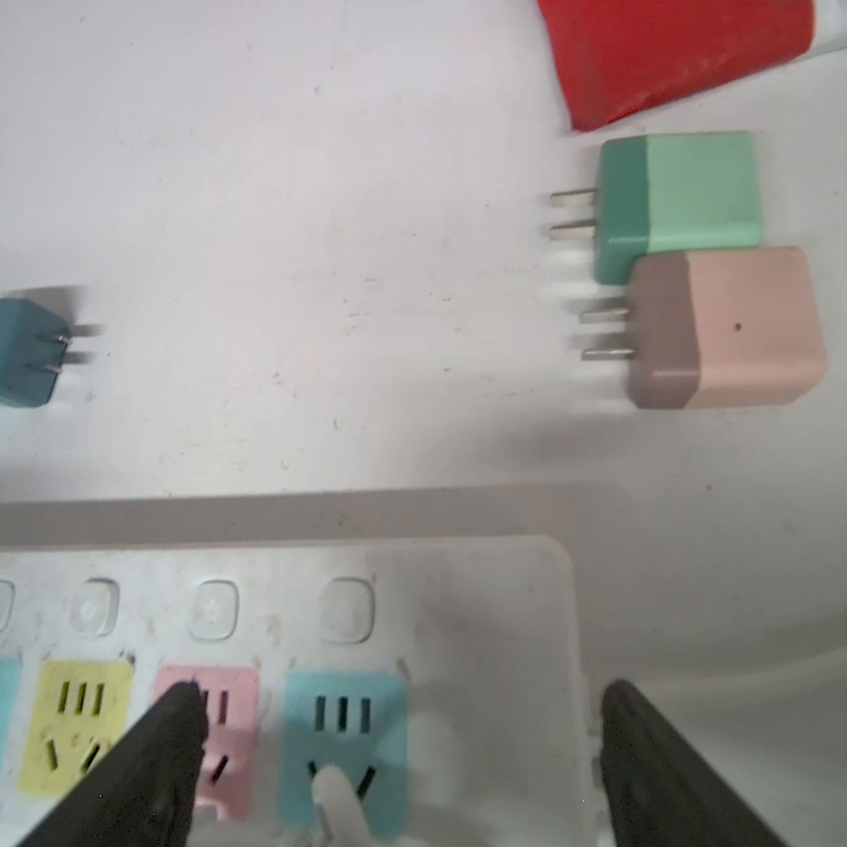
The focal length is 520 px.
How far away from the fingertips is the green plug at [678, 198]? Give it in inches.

6.1 inches

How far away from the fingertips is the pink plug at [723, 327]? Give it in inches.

5.0 inches

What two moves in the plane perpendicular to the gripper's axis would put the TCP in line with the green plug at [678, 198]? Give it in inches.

3.4 inches right / 2.7 inches up

